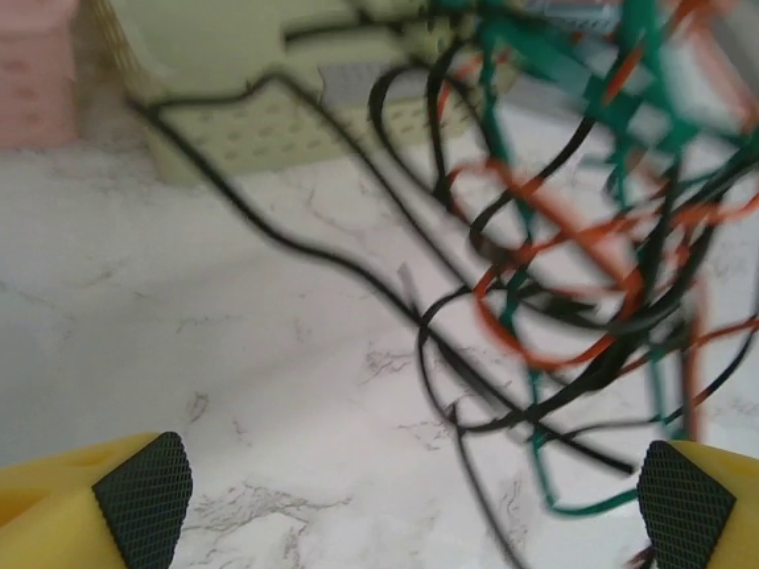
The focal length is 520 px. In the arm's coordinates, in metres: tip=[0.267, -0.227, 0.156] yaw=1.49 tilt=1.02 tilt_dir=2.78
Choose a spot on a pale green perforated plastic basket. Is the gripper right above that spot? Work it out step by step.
Pale green perforated plastic basket: pixel (178, 41)
Spot straight below the gripper: (273, 511)
Offset right in the picture: about -0.084 m
Offset up in the picture: about 0.234 m
Picture right, in the arm's axes = (cos(yaw), sin(yaw)) = (cos(1.49), sin(1.49)) = (0.081, 0.997)
Picture up, in the arm's axes = (-sin(yaw), cos(yaw)) = (-0.997, 0.081)
Move = offset right * picture right + offset up * picture up = -0.084 * (0.081, 0.997) + 0.234 * (-0.997, 0.081) = (-0.240, -0.065) m
Goal = tip + move = (0.267, -0.227) + (-0.240, -0.065) = (0.027, -0.292) m
Distance to move = sqrt((-0.240)^2 + (-0.065)^2) = 0.249 m
Lined up (within 0.02 m)? 0.249 >= 0.02, so no
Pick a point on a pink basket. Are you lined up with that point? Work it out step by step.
Pink basket: pixel (32, 61)
Spot straight below the gripper: (273, 511)
Offset right in the picture: about -0.115 m
Offset up in the picture: about 0.140 m
Picture right, in the arm's axes = (cos(yaw), sin(yaw)) = (cos(1.49), sin(1.49)) = (0.081, 0.997)
Picture up, in the arm's axes = (-sin(yaw), cos(yaw)) = (-0.997, 0.081)
Move = offset right * picture right + offset up * picture up = -0.115 * (0.081, 0.997) + 0.140 * (-0.997, 0.081) = (-0.149, -0.103) m
Goal = tip + move = (0.267, -0.227) + (-0.149, -0.103) = (0.118, -0.330) m
Distance to move = sqrt((-0.149)^2 + (-0.103)^2) = 0.181 m
Lined up (within 0.02 m)? 0.181 >= 0.02, so no
